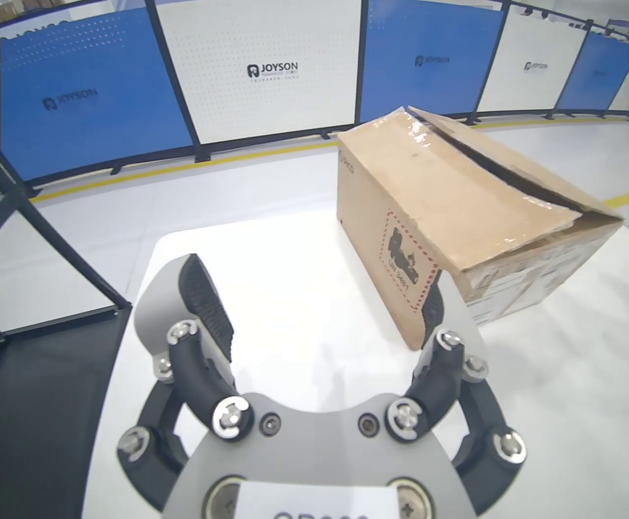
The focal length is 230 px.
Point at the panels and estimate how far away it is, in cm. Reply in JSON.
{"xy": [255, 97], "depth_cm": 188.2}
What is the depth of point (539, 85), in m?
2.395
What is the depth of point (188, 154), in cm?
197.9
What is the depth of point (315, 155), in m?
2.067
